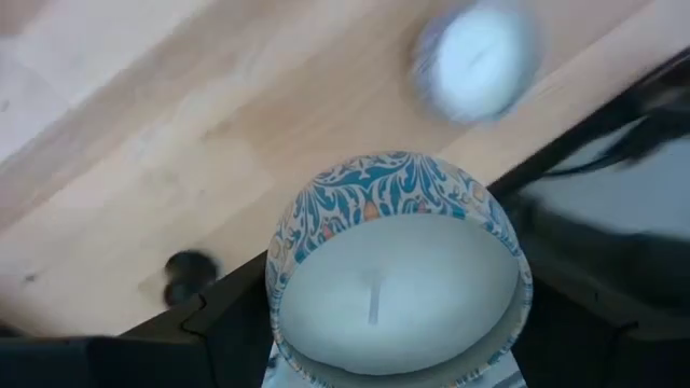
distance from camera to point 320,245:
0.072 m
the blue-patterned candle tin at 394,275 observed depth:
0.083 m
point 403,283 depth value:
0.084 m
